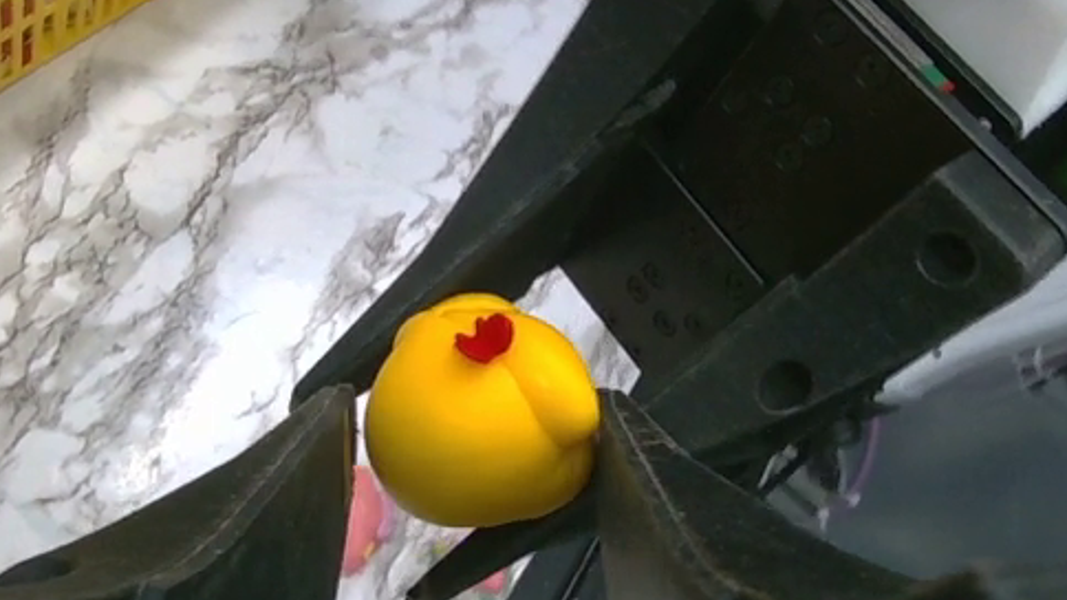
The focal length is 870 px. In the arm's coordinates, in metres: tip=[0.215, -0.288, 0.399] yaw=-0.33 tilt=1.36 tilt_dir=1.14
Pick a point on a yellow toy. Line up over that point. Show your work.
Yellow toy: at (486, 404)
Spot straight below the gripper: (471, 408)
Gap right in the image ≈ -0.006 m
Gap up in the image ≈ -0.007 m
Image right, in the arm's axes = (cos(yaw), sin(yaw)) = (cos(-0.33), sin(-0.33)) = (0.946, -0.324)
Image up, in the arm's axes = (-sin(yaw), cos(yaw)) = (0.324, 0.946)
Move = gap right · image right + gap up · image up = -0.006 · (0.946, -0.324) + (-0.007) · (0.324, 0.946) = (-0.008, -0.005) m
Goal = tip + move = (0.215, -0.288) + (-0.008, -0.005) = (0.207, -0.293) m
Distance to move = √((-0.008)² + (-0.005)²) = 0.009 m
Lined up before moving (within 0.02 m)? 0.009 < 0.02, so yes
